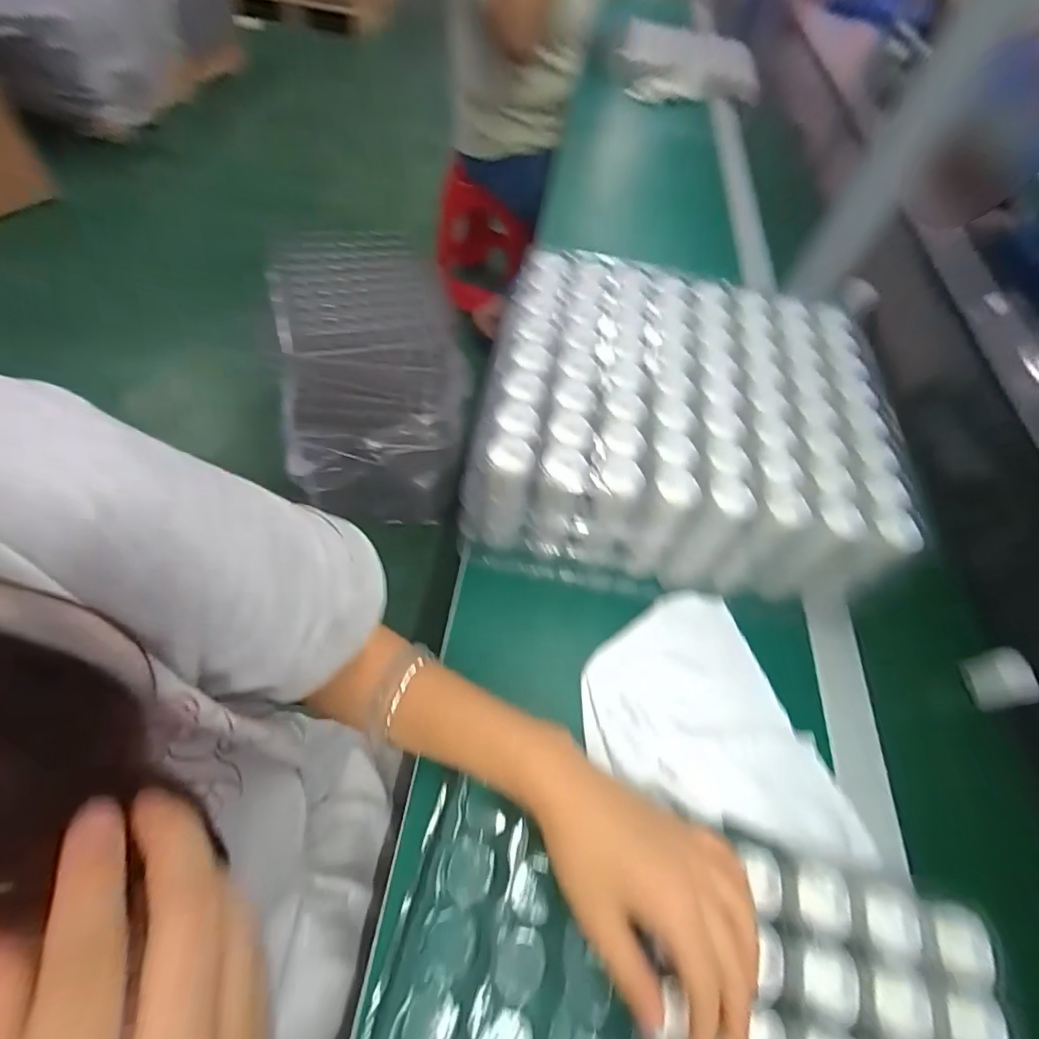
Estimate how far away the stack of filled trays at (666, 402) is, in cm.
48.5
